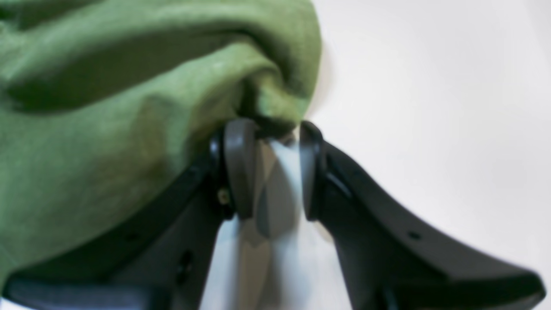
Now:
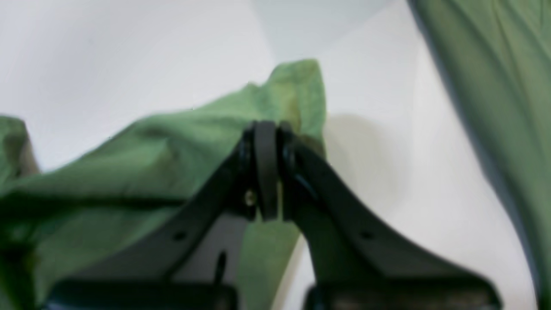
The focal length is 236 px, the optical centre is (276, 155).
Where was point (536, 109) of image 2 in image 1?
out of view
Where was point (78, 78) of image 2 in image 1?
out of view
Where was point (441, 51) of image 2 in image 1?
out of view
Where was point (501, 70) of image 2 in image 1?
out of view
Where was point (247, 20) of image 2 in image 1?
out of view
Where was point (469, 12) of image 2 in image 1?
out of view
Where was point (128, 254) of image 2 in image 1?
on the gripper
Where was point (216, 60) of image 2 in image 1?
out of view
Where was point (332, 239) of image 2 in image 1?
on the gripper
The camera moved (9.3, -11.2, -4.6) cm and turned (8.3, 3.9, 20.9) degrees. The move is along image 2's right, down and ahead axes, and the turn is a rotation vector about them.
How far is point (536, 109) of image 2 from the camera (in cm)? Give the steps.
In image 1: out of view, so can't triangulate
Depth by eye ≈ 21.4 cm
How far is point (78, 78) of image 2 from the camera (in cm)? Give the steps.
In image 1: out of view, so can't triangulate
Depth by eye ≈ 22.3 cm
